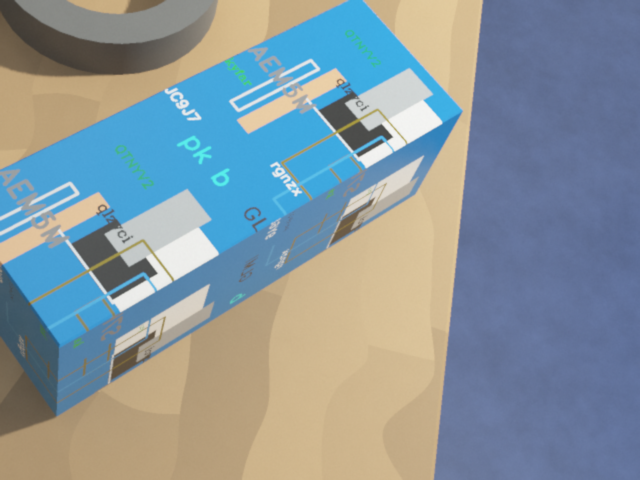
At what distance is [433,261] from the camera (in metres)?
0.515

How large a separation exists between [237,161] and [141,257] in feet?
0.191

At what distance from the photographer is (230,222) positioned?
0.417m

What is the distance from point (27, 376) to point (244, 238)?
111mm

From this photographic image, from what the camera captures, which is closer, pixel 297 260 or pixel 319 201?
pixel 319 201

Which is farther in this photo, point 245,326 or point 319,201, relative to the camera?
point 245,326

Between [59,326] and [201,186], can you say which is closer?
[59,326]

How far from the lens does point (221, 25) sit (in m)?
0.556

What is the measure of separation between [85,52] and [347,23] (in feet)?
0.416

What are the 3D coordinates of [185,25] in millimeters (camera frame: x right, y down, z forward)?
(-64, -103, 520)

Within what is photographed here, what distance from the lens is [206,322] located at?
1.545 feet

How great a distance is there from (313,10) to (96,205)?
8.43 inches

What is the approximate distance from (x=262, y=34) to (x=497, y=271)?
114.3cm

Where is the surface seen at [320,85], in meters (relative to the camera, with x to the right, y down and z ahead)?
(0.000, -0.065, 0.459)

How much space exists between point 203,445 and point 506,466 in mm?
1119

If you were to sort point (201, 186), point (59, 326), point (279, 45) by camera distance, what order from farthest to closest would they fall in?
point (279, 45) → point (201, 186) → point (59, 326)

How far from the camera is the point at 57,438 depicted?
43.5 centimetres

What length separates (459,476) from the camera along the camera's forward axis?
4.847 feet

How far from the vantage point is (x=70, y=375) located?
40.9cm

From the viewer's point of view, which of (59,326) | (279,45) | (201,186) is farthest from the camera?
(279,45)

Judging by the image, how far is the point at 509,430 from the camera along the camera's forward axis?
1527 millimetres

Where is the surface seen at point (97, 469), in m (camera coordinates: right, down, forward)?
(-0.089, 0.091, 0.433)

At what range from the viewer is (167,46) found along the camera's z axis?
522mm
